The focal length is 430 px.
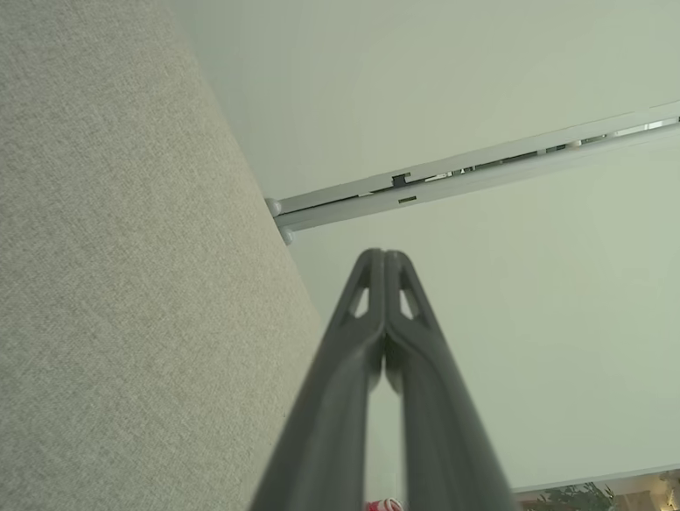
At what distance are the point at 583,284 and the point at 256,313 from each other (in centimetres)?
74.0

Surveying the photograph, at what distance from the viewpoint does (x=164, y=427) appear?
0.239 metres

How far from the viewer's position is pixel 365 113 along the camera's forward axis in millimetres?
734

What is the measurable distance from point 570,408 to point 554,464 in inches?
8.94

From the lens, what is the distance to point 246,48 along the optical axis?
0.703 m

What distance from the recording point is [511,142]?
0.724 metres

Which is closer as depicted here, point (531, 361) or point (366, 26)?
point (366, 26)

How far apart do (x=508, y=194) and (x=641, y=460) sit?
88.2cm

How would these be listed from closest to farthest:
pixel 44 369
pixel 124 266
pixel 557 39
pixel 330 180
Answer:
pixel 44 369 → pixel 124 266 → pixel 557 39 → pixel 330 180

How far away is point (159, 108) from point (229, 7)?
0.486 meters

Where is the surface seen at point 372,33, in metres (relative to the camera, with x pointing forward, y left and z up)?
(0.665, -0.052, 0.356)

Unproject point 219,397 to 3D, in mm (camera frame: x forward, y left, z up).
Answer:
(289, 79, -93)

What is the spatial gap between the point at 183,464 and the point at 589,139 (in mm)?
746

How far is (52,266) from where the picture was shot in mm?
194

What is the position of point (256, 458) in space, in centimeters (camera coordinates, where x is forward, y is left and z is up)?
(31.7, 6.0, -14.8)

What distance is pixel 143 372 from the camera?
233 mm

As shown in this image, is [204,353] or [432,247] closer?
[204,353]

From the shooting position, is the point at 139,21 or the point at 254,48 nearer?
the point at 139,21

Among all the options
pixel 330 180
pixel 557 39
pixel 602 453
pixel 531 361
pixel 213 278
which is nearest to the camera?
pixel 213 278

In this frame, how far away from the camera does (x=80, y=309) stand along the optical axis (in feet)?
0.667

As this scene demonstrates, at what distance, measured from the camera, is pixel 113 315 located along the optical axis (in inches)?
8.66

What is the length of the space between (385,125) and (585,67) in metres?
0.336

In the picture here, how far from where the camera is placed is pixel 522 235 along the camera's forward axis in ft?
2.641
